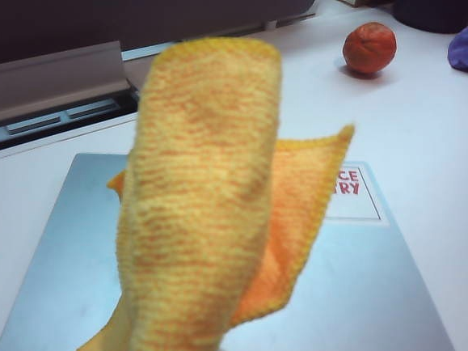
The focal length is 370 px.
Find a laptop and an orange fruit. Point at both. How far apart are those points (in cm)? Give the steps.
Laptop: at (359, 321), depth ≈ 27.6 cm
Orange fruit: at (369, 46), depth ≈ 55.6 cm
Gap in the image plane ≈ 34.2 cm
Depth gap = 55.6 − 27.6 = 28.0 cm
Distance = √(gap in the image plane² + depth gap²) = √(34.2² + 28.0²) = 44.2 cm
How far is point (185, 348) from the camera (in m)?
0.07
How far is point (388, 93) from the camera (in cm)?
56.5
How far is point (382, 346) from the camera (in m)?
0.26
